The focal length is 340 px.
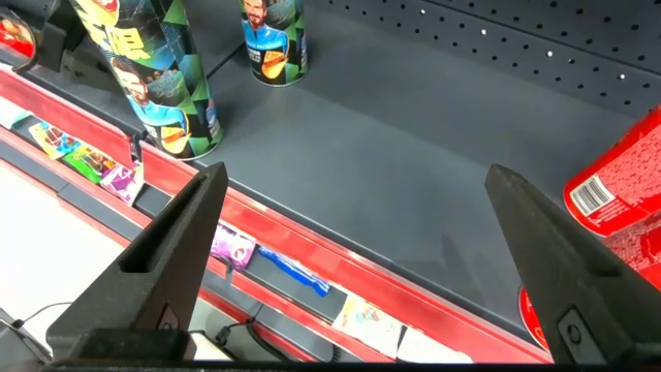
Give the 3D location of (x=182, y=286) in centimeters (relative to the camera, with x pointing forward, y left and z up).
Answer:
(8.6, 3.7, -2.5)

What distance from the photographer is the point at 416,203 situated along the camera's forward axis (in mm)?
311

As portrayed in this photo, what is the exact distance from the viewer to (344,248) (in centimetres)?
28.6

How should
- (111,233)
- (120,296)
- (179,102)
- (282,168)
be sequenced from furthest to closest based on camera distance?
(111,233)
(282,168)
(179,102)
(120,296)

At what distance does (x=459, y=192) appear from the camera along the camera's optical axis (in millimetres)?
318

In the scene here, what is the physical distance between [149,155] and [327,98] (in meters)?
0.192

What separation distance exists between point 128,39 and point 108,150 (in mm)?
193

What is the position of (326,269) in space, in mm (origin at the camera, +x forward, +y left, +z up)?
(297, 4, -71)

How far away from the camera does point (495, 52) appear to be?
1.326ft

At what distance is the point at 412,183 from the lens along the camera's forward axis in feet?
1.057

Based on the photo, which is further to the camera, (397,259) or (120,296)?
(397,259)

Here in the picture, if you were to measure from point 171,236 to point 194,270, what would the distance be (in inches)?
0.50

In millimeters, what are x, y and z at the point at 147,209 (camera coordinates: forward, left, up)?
(765, 413, -48)

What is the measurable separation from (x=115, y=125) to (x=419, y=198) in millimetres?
321

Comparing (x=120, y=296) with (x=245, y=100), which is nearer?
(x=120, y=296)

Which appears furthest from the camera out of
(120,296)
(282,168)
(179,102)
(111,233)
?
(111,233)

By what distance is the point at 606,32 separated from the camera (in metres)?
0.339

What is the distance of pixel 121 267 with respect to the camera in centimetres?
7.6

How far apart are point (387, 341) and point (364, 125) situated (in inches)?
17.31

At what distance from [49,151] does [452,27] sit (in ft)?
2.975

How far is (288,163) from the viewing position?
1.079ft

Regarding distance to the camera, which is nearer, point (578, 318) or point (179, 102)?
point (578, 318)

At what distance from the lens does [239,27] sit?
444 mm
